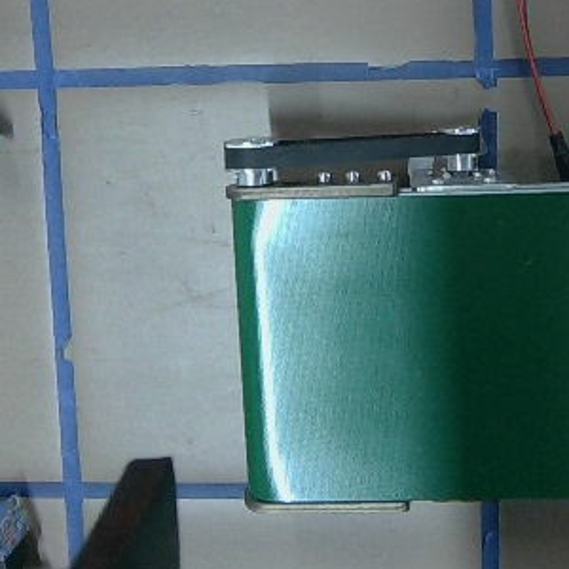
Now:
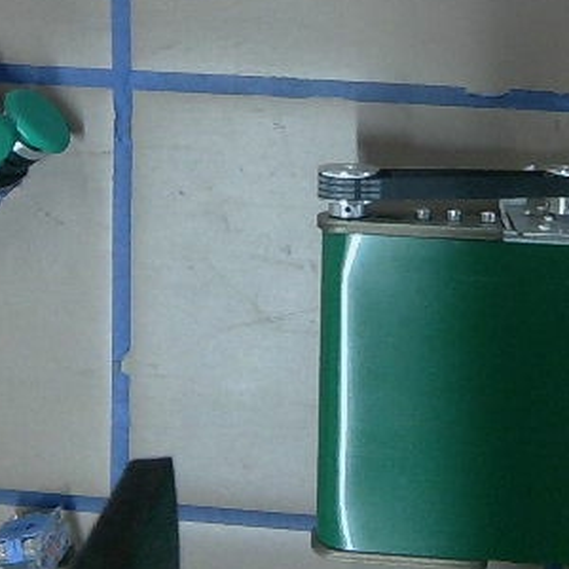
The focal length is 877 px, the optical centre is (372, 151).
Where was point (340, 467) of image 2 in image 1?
[265, 422]
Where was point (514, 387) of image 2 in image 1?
[422, 333]
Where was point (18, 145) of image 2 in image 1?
out of view
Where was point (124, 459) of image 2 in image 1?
[73, 444]
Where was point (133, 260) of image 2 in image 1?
[69, 250]
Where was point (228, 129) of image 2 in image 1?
[149, 119]
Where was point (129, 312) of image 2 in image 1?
[69, 300]
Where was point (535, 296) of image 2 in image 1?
[434, 245]
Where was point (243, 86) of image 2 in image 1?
[160, 76]
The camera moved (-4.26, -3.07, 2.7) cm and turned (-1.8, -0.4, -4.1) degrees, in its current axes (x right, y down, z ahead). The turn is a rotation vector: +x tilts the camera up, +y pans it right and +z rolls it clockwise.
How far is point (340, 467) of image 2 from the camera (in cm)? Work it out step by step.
Match in image 1: (265, 422)
Lens distortion: small
With the camera's turn undone = (265, 422) rotated by (1.8, 0.4, 4.1) degrees = (254, 384)
Parallax in x = 254 - 340 = -86 px
Pixels from centre = 254 - 372 = -118 px
Depth = (focal length * move right - pixels from centre * move ahead) / parallax = (877 * (-4.26) - (-118) * 2.7) / (-86) = (-3736.02 - (-318.6)) / (-86) = -3417.42 / (-86) = 39.7 cm
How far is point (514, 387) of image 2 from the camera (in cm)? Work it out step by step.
Match in image 1: (422, 333)
Lens distortion: small
With the camera's turn undone = (422, 333) rotated by (1.8, 0.4, 4.1) degrees = (416, 308)
Parallax in x = 416 - 514 = -98 px
Pixels from centre = 416 - 372 = 44 px
Depth = (focal length * move right - pixels from centre * move ahead) / parallax = (877 * (-4.26) - 44 * 2.7) / (-98) = (-3736.02 - 118.8) / (-98) = -3854.82 / (-98) = 39.3 cm
